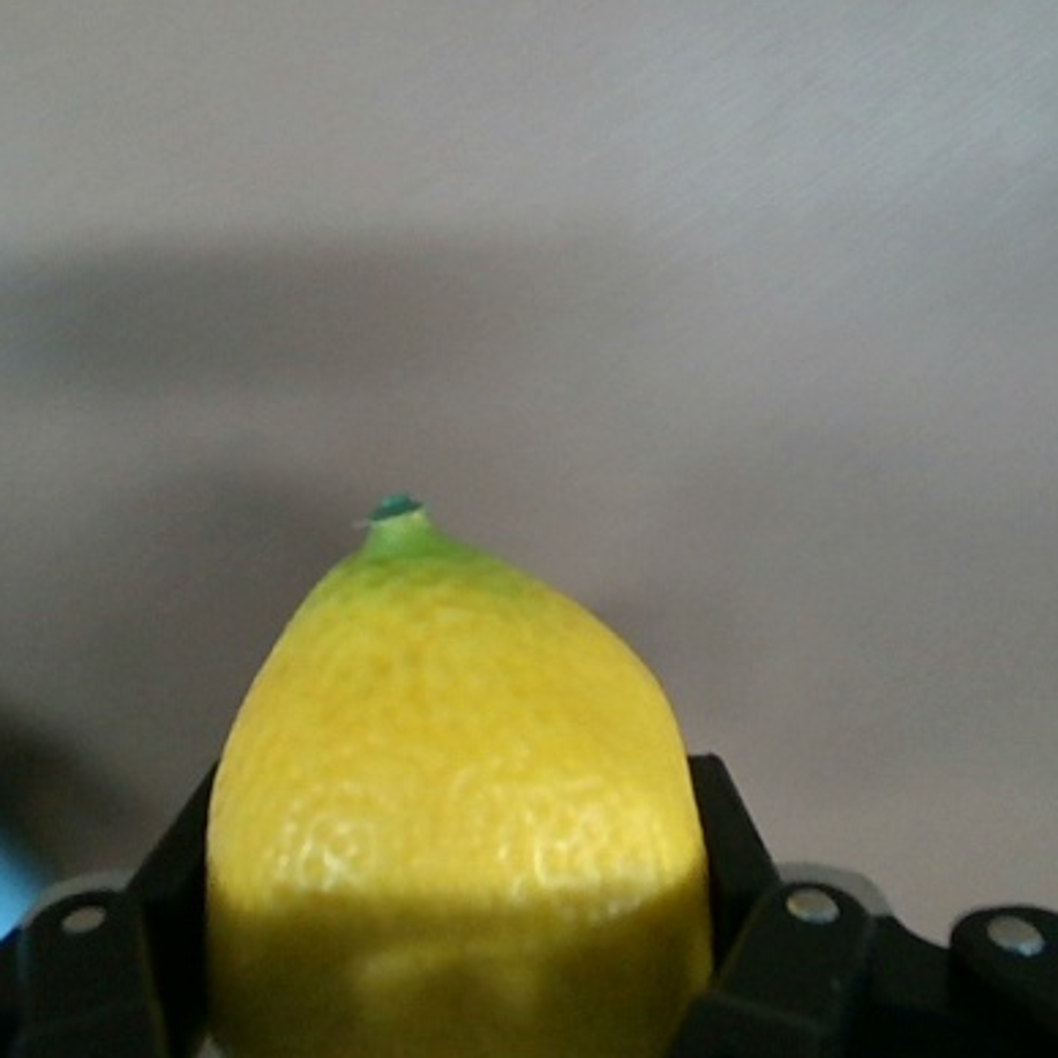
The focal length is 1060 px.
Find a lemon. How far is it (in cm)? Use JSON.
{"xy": [459, 841], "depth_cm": 10.9}
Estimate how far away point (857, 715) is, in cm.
24.7
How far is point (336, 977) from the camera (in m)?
0.105
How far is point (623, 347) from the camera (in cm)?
23.0
